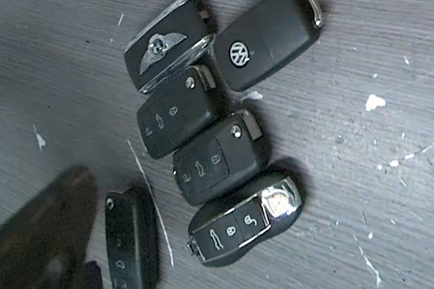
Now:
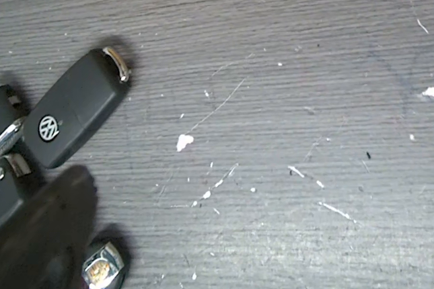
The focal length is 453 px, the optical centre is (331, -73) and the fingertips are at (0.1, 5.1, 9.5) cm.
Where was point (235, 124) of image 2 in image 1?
out of view
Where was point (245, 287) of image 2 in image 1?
[425, 266]
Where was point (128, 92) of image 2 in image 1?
[319, 37]
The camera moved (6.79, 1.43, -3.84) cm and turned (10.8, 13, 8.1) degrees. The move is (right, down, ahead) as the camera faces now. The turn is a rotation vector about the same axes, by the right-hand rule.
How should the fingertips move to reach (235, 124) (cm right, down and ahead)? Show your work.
Match in image 1: out of view, so can't triangulate
Depth ~ 24.5 cm
Right of the camera ~ -5.2 cm
Down from the camera ~ 9.9 cm
Offset = (right, down, depth) - fingertips = (-5.2, 9.9, 24.5) - (0.1, 5.1, 9.5) = (-5.3, 4.8, 15.0) cm
Between the fingers? no
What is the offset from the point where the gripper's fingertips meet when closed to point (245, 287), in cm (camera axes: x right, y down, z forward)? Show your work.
Match in image 1: (425, 266)
Lens distortion: small
With the camera's turn undone = (425, 266) rotated by (-10.8, -13, -8.1) degrees = (388, 393)
Shift in x = 388 - 245 = 143 px
Pixels from centre = 388 - 331 = 57 px
Depth = (focal length * move right - pixels from centre * move ahead) / shift = (453 * 6.79 - 57 * (-3.84)) / 143 = (3075.87 - (-218.88)) / 143 = 3294.75 / 143 = 23.0 cm
Right of the camera ~ -4.4 cm
Down from the camera ~ 17.1 cm
Offset = (right, down, depth) - fingertips = (-4.4, 17.1, 23.0) - (0.1, 5.1, 9.5) = (-4.5, 12.0, 13.5) cm
Between the fingers? no
